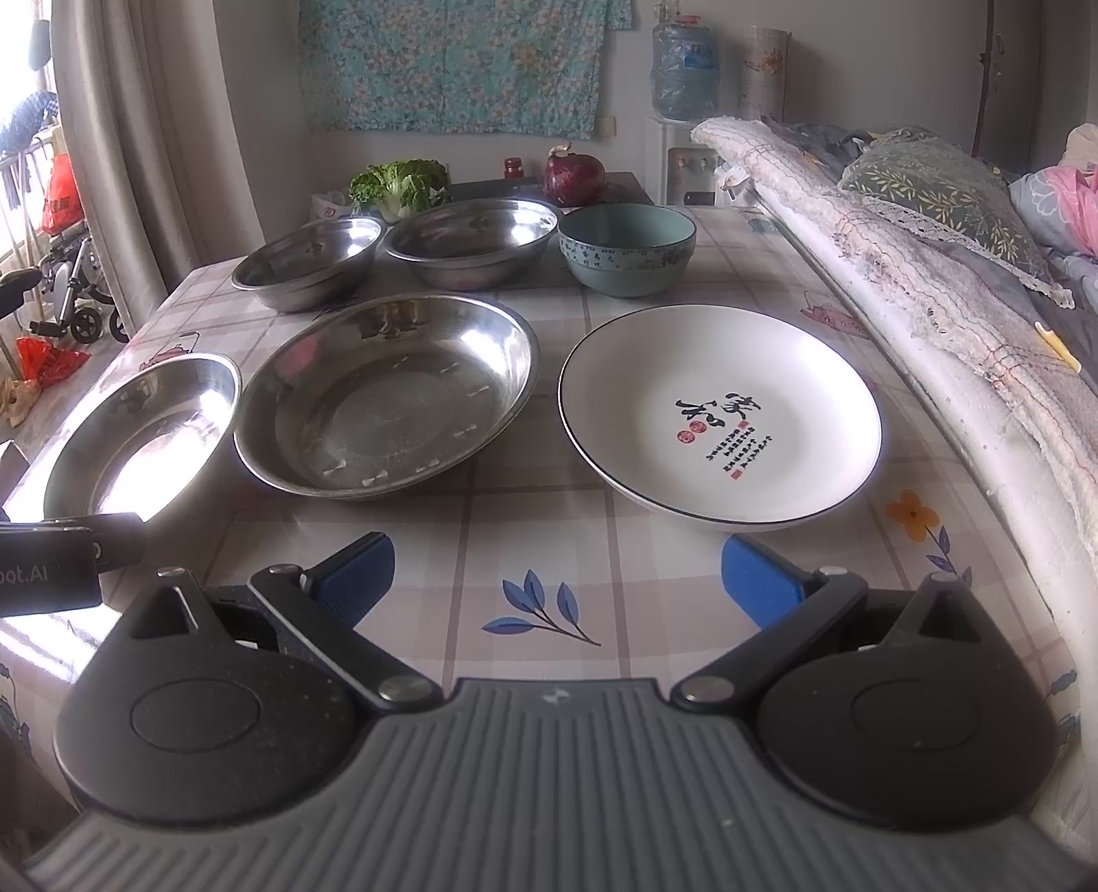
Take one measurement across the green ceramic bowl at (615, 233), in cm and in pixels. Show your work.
True size ≈ 10.1 cm
Edges: (562, 251), (693, 251)
Size in the image = 693 − 562 = 131 px
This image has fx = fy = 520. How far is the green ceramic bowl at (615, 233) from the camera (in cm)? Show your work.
Depth = focal length × true size ÷ size in the image = 520 × 10.1 ÷ 131 = 40.1 cm
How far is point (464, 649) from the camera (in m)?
0.199
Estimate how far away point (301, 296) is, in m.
0.417
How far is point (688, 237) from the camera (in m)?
0.368
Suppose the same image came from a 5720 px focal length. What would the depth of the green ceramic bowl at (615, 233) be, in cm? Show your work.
Depth = focal length × true size ÷ size in the image = 5720 × 10.1 ÷ 131 = 441.0 cm
